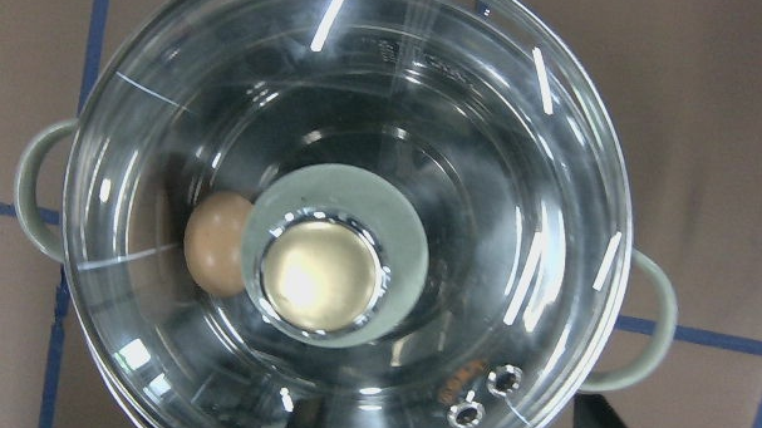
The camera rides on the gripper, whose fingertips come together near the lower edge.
How much left-right adjustment before the fingers are lined up with the brown egg located at (214, 235) (cm)? No need to be exact.
=> left 11 centimetres
Vertical misalignment, gripper frame, to the brown egg located at (214, 235): how much and which way (cm)? No need to be exact.
=> up 3 centimetres
How far forward, along the gripper's axis, is the brown egg located at (214, 235) from the tips of the jaws (cm)? No need to be exact.
=> 15 centimetres
